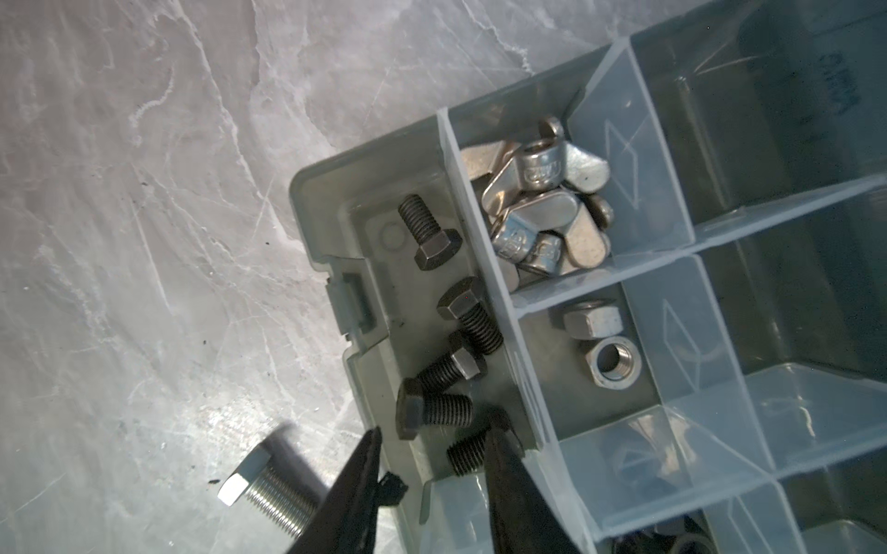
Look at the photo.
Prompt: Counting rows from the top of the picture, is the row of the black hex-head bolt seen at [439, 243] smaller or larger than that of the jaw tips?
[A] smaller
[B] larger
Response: A

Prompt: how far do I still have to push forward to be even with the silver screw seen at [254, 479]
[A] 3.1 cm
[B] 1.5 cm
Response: A

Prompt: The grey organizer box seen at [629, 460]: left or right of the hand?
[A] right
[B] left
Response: A

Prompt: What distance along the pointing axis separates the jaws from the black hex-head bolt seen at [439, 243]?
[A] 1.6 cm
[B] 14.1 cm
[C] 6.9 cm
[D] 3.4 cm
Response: C

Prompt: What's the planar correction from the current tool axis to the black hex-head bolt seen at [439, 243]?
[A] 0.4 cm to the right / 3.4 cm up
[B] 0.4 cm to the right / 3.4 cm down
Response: A

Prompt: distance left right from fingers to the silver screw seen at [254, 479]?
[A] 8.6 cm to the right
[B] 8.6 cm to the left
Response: B

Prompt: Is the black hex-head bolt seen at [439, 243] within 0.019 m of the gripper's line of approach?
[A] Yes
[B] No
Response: B

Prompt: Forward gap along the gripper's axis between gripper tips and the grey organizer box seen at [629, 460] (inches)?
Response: 0.7 in

